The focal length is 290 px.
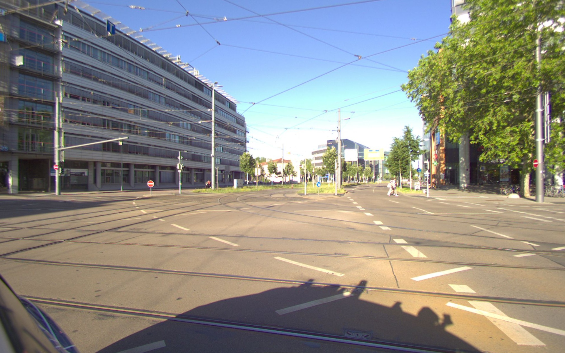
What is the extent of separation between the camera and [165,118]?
5609 cm

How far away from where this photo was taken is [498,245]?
745 centimetres

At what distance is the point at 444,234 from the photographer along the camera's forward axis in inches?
353

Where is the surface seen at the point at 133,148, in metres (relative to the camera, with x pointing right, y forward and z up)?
(-23.89, 48.58, 4.27)

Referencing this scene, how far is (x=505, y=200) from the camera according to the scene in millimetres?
25753

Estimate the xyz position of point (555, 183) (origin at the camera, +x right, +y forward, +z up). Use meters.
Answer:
(35.63, 37.68, -1.00)

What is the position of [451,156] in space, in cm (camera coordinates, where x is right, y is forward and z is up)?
(2984, 5055, 324)

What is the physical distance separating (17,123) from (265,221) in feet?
128

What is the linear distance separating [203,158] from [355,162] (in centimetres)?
3510

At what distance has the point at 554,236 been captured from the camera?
8686 mm

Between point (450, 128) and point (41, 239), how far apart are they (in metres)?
30.8

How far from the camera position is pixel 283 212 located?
52.8ft

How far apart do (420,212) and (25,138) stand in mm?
44167

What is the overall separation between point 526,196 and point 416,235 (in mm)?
23342

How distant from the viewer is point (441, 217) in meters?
13.7

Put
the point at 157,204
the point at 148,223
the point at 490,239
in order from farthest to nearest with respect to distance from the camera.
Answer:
the point at 157,204
the point at 148,223
the point at 490,239

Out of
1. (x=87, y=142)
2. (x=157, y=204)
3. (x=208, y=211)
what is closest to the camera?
(x=208, y=211)

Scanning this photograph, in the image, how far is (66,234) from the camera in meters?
9.41

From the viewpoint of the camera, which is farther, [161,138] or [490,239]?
[161,138]

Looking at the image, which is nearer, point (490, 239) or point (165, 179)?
point (490, 239)

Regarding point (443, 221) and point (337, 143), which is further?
point (337, 143)

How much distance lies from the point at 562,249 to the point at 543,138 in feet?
62.1

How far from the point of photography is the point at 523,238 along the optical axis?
8.21m
